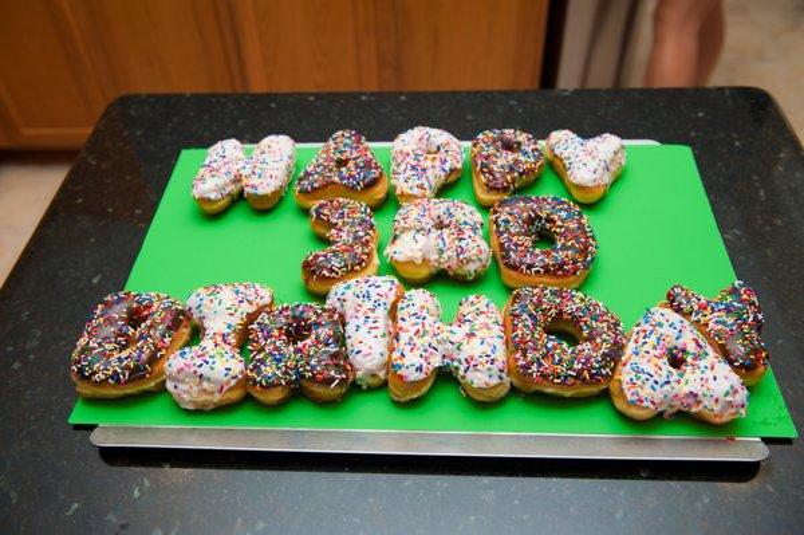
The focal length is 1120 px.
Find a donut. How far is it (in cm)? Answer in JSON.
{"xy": [674, 373], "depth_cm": 110.0}
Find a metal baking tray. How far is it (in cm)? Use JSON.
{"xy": [433, 440], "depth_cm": 109.3}
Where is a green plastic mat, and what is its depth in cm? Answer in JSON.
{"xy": [622, 279], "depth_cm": 123.5}
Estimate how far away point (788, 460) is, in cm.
108.3
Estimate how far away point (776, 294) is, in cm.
122.1
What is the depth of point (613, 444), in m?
1.08
